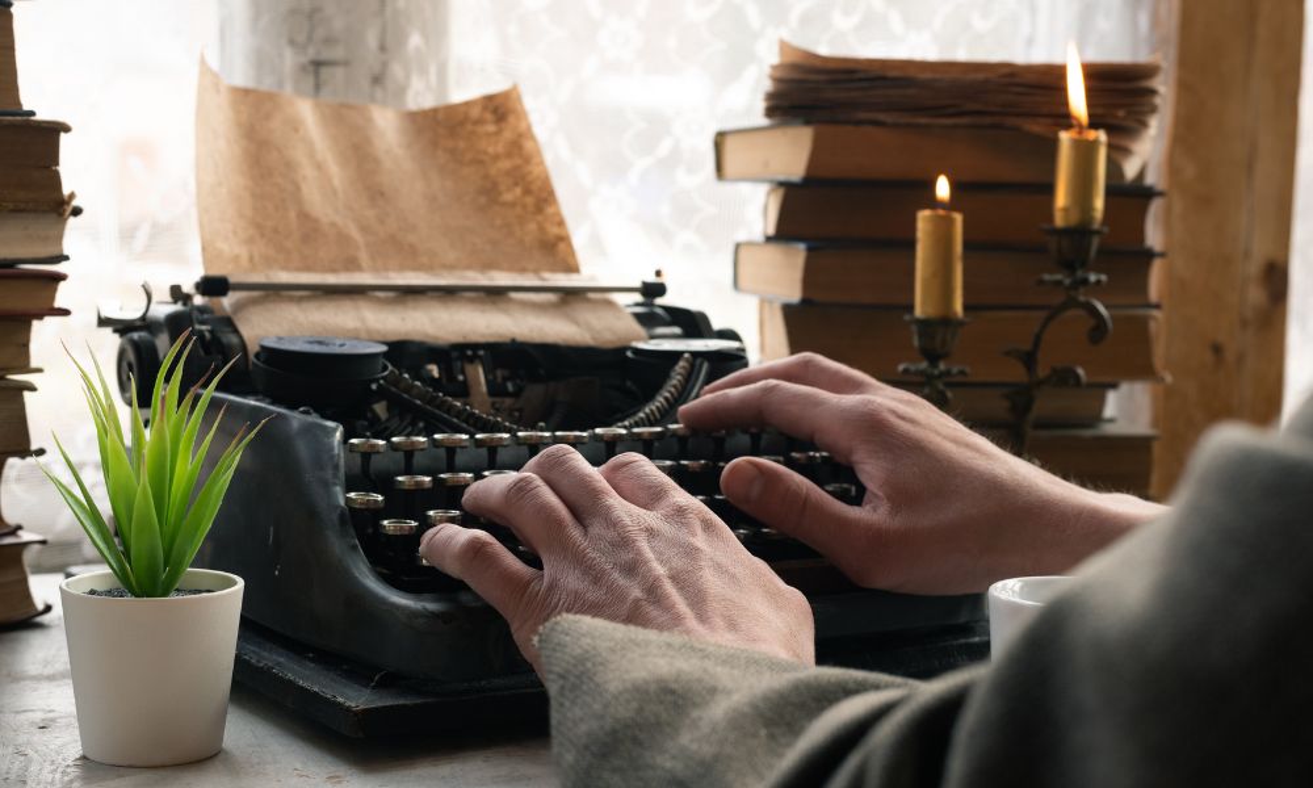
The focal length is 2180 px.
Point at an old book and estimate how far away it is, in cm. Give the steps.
Location: (893, 155)
Edges: (716, 151), (1137, 163)
Span in pixels = √((1137 - 716)² + (163 - 151)²) = 421 px
Physical span ≈ 25.3 cm
Depth = focal length · physical span / span in pixels = 2180 · 25.3 / 421 = 131.0 cm
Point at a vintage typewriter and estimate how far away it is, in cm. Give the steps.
Location: (418, 474)
Edges: (129, 395), (976, 599)
Span in pixels = √((976 - 129)² + (599 - 395)²) = 871 px
Physical span ≈ 37.4 cm
Depth = focal length · physical span / span in pixels = 2180 · 37.4 / 871 = 93.6 cm
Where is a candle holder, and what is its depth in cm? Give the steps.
Location: (1074, 298)
Edges: (1016, 453), (1090, 227)
Span in pixels = √((1090 - 1016)² + (453 - 227)²) = 238 px
Physical span ≈ 12.9 cm
Depth = focal length · physical span / span in pixels = 2180 · 12.9 / 238 = 118.2 cm
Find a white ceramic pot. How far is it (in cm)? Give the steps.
Location: (151, 669)
Edges: (133, 763), (191, 569)
Span in pixels = √((191 - 133)² + (763 - 569)²) = 202 px
Physical span ≈ 7.6 cm
Depth = focal length · physical span / span in pixels = 2180 · 7.6 / 202 = 82.0 cm
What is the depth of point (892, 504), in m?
0.921
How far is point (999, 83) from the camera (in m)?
1.308
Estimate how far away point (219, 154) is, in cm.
112.4
